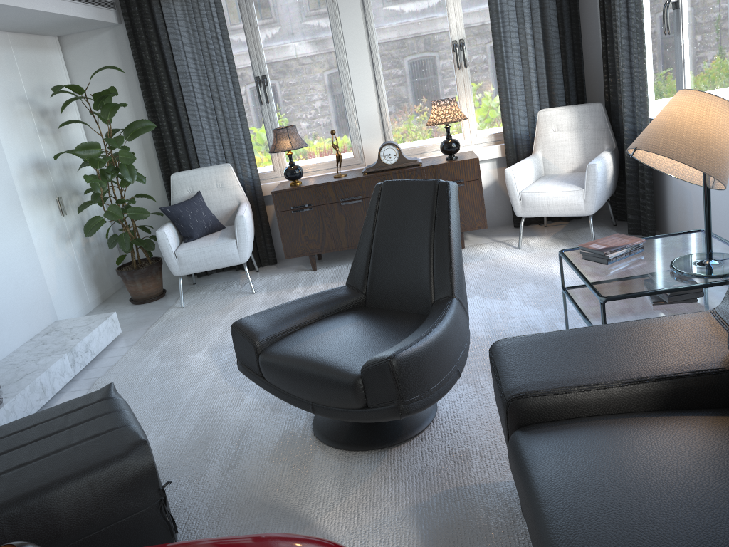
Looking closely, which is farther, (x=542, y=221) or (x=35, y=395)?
(x=542, y=221)

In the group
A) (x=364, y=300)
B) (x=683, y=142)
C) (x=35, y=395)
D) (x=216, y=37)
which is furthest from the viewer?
(x=216, y=37)

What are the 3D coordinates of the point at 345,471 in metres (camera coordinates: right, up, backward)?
(-0.06, -0.74, -2.09)

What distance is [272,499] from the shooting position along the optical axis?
6.58 ft

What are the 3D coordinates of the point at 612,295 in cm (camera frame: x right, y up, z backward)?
(81, -16, -207)

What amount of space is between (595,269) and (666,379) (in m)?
0.82

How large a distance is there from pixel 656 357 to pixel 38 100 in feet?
13.3

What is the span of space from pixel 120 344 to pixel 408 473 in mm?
2278

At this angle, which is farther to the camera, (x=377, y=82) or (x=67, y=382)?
(x=377, y=82)

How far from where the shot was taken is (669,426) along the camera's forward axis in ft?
4.76

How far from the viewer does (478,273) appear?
3770 mm

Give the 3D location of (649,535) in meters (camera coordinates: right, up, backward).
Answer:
(0.51, -0.52, -1.13)

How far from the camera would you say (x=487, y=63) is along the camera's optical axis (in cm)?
444

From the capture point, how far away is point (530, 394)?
1597mm

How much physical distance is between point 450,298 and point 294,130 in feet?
7.61

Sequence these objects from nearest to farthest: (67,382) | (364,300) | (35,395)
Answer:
(364,300) < (35,395) < (67,382)

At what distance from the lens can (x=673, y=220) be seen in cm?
368

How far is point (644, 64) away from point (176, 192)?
311cm

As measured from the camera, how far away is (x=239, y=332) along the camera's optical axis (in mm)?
2320

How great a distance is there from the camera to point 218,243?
4068 mm

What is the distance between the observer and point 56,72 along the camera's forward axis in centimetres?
445

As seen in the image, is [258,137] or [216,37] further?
[258,137]

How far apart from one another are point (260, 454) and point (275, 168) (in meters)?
2.78
